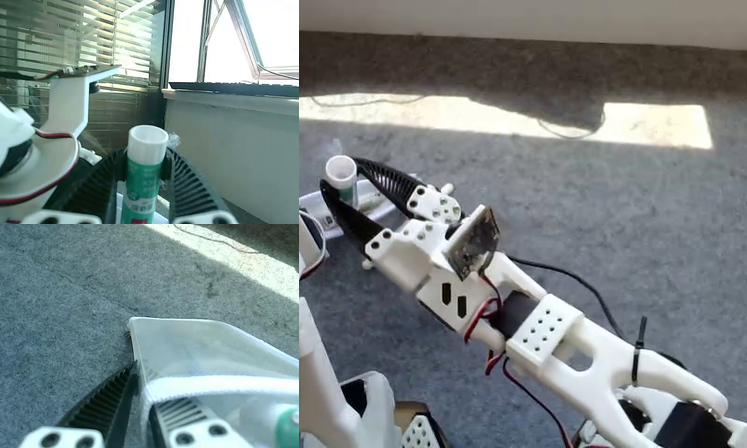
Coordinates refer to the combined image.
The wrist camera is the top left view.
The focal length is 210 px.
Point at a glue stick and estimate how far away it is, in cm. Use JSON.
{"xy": [142, 186], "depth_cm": 11.2}
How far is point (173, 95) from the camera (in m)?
0.667
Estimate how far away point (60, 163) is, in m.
0.110
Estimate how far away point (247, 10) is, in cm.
85.9
